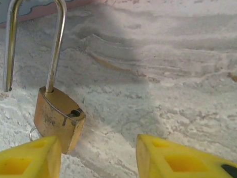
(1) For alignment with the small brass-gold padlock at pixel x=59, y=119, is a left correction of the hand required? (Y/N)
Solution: Y
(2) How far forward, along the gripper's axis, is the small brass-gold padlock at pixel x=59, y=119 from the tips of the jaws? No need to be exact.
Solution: 10 mm
